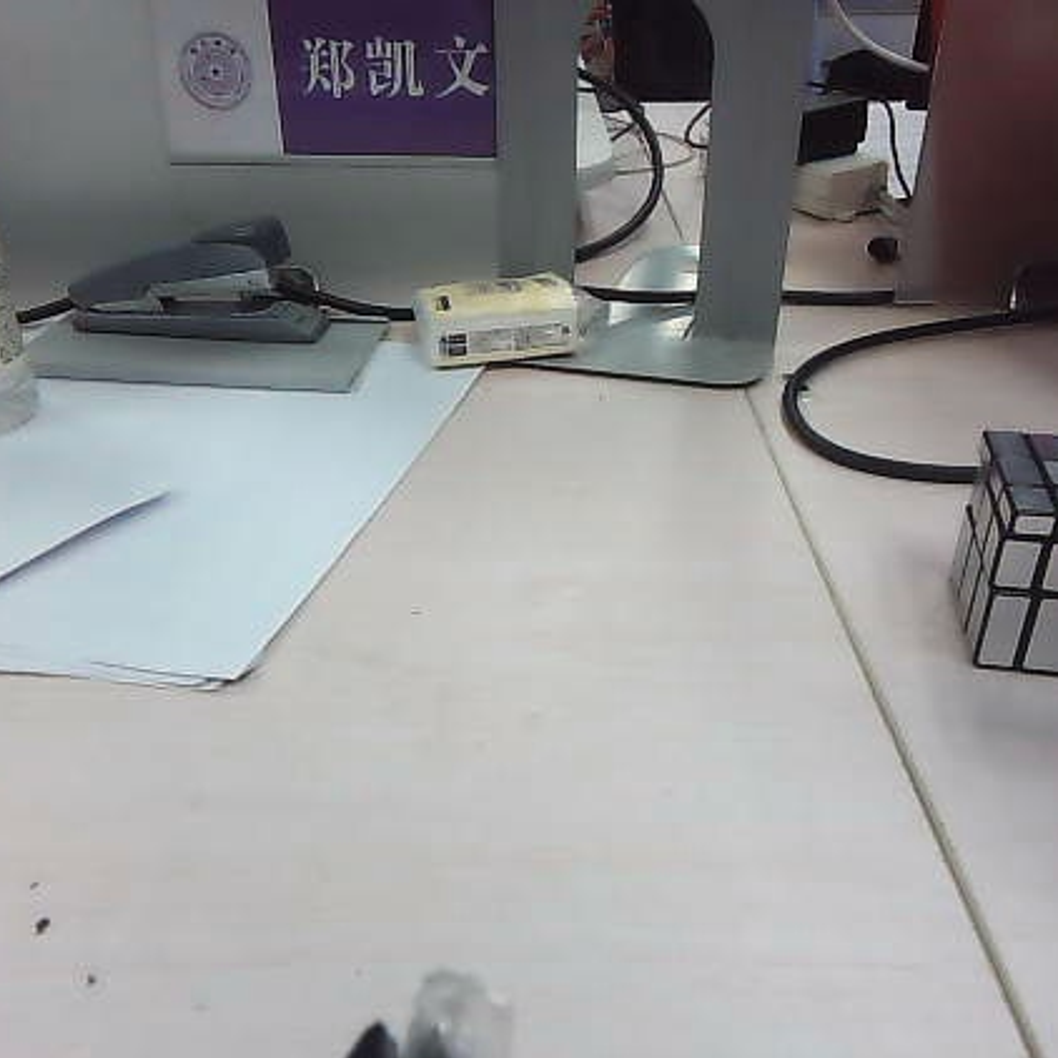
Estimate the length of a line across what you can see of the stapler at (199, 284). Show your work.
Actual span ≈ 5.2 cm
Edges: (199, 234), (199, 337)
Span in pixels = 337 − 234 = 103 px
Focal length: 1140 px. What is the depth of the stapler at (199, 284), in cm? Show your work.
Distance = focal length × actual span / span in pixels = 1140 × 5.2 / 103 = 57.6 cm
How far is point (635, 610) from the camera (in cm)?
39.5
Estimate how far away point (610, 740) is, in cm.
33.7
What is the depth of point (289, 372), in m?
0.574
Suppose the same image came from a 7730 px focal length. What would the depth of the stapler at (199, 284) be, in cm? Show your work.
Distance = focal length × actual span / span in pixels = 7730 × 5.2 / 103 = 390.3 cm
